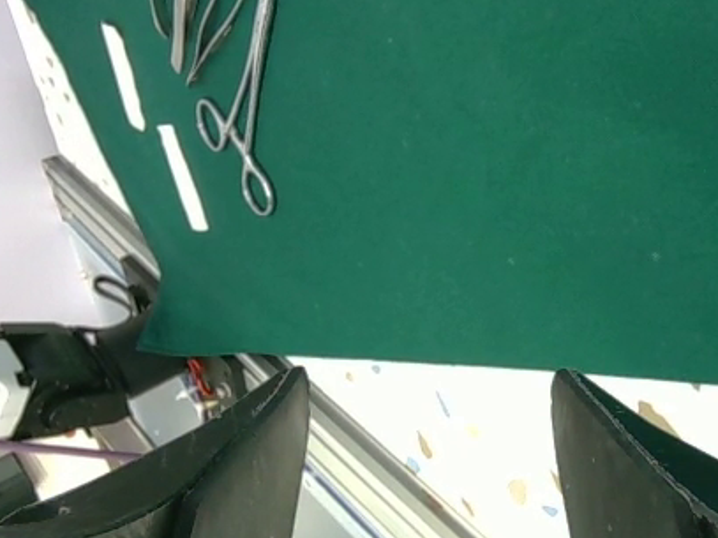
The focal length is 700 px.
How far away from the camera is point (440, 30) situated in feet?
0.751

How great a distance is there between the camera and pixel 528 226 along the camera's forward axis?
232 millimetres

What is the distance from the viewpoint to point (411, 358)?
13.06 inches

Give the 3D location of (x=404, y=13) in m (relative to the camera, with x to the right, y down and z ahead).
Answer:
(0.016, -0.087, 0.239)

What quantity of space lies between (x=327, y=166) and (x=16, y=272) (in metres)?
0.621

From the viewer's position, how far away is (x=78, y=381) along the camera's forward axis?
0.536m

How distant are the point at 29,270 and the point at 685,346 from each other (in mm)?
785

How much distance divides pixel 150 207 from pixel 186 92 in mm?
159

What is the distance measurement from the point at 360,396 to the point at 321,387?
0.048 meters

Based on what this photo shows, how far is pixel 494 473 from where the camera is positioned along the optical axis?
1.042 feet

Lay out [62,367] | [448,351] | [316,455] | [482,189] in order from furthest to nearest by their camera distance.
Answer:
1. [62,367]
2. [316,455]
3. [448,351]
4. [482,189]

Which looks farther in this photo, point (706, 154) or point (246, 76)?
point (246, 76)

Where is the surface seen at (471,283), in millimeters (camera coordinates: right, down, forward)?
(44, 6, 270)

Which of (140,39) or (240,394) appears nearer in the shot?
(140,39)

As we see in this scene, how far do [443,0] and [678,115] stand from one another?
8.8 centimetres

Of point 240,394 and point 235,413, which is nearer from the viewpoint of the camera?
point 235,413

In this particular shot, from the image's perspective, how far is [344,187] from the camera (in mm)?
318

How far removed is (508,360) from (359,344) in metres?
0.115

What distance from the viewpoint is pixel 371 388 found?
38.6 cm

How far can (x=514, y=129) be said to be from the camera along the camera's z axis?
220mm

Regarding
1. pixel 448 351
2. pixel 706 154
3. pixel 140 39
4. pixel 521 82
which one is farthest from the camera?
pixel 140 39

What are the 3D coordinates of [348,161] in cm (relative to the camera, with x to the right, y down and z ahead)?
(-0.4, -4.6, 30.6)

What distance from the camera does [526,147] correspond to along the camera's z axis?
0.717ft
